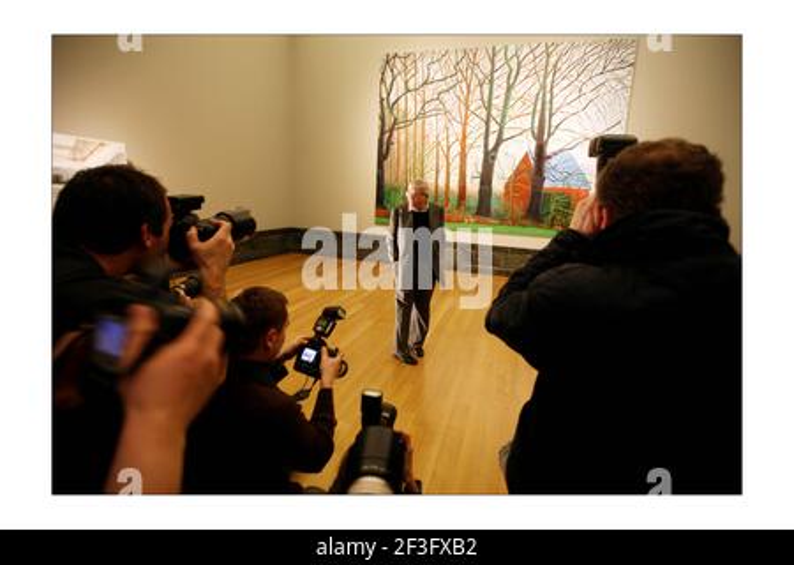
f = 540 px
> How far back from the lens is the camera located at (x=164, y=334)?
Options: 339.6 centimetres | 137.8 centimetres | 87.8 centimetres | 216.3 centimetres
87.8 centimetres
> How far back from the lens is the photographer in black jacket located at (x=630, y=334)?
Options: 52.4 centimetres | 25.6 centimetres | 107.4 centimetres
107.4 centimetres
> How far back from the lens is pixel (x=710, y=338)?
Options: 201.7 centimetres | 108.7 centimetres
108.7 centimetres
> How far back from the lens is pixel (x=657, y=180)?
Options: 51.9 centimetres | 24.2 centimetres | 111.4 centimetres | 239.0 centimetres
111.4 centimetres
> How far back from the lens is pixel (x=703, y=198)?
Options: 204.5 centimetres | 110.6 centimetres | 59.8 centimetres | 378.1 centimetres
110.6 centimetres
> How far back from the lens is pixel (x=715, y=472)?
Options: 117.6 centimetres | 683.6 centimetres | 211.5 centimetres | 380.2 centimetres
117.6 centimetres
